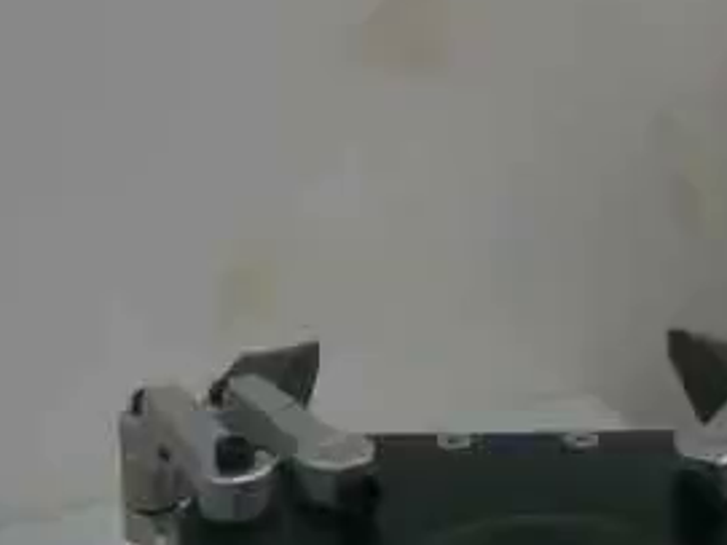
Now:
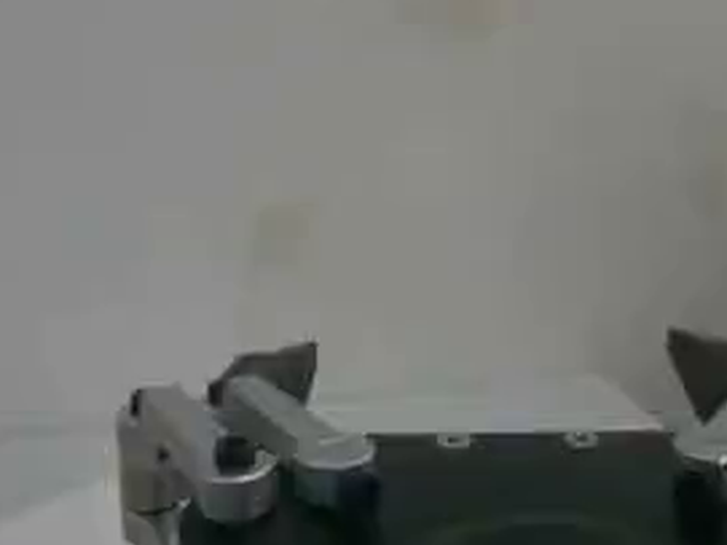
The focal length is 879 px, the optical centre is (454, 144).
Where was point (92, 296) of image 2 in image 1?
[63, 370]
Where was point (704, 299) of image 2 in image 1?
[693, 300]
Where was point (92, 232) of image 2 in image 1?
[56, 305]
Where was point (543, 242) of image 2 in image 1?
[519, 266]
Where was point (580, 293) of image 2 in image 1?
[563, 314]
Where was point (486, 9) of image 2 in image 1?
[436, 35]
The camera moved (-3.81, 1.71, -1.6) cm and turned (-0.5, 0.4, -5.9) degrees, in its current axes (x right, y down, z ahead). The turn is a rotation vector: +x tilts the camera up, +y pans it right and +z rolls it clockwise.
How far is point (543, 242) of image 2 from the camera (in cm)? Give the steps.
In image 1: (519, 266)
Lens distortion: small
With the camera's turn undone = (519, 266) rotated by (0.5, -0.4, 5.9) degrees = (500, 264)
Disparity in x = 500 − 543 = -43 px
Pixels from centre = 500 − 454 = 46 px
Depth = (focal length × move right − pixels from centre × move ahead) / disparity = (879 × (-3.81) − 46 × (-1.6)) / (-43) = (-3348.99 − (-73.6)) / (-43) = -3275.39 / (-43) = 76.2 cm
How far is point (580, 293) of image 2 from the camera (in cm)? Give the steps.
In image 1: (563, 314)
Lens distortion: small
With the camera's turn undone = (563, 314) rotated by (0.5, -0.4, 5.9) degrees = (539, 316)
Disparity in x = 539 − 580 = -41 px
Pixels from centre = 539 − 454 = 85 px
Depth = (focal length × move right − pixels from centre × move ahead) / disparity = (879 × (-3.81) − 85 × (-1.6)) / (-41) = (-3348.99 − (-136)) / (-41) = -3212.99 / (-41) = 78.4 cm
